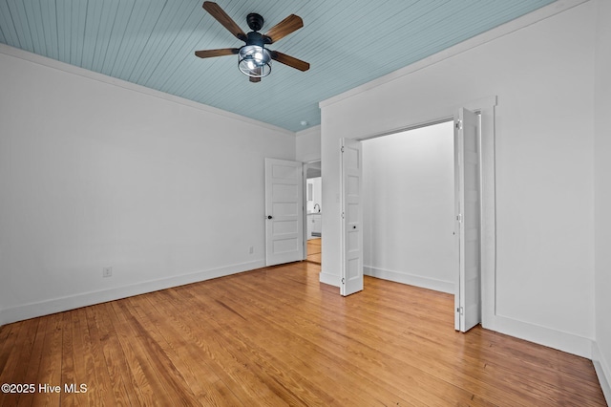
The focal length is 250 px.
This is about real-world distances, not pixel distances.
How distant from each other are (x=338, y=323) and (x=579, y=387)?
1795 millimetres

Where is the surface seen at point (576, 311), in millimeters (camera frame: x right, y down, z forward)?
(2237, 896, 2086)

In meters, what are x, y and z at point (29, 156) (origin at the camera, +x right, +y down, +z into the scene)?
(-3.17, -0.54, 2.89)

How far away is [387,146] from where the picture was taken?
4371mm

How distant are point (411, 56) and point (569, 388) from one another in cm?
326

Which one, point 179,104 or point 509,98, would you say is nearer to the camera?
point 509,98

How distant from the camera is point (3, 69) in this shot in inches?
108

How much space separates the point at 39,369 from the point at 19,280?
1.47m

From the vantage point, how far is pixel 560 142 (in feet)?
7.11

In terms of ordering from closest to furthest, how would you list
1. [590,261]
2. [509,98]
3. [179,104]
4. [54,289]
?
[590,261] < [509,98] < [54,289] < [179,104]

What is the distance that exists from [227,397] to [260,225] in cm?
363

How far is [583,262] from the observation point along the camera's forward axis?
2068 mm

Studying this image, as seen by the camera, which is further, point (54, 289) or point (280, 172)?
point (280, 172)

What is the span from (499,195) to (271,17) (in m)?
2.77

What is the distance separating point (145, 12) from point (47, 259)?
9.64 ft

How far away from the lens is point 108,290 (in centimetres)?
337

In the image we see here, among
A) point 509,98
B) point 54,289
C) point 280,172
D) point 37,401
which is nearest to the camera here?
point 37,401

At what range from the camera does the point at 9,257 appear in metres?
2.76

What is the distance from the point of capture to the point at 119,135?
11.6ft

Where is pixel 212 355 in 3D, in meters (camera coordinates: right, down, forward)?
(-0.78, 1.28, 2.12)

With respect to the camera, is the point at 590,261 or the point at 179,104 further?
the point at 179,104

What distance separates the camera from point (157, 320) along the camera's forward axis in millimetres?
2797

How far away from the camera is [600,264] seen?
73.2 inches
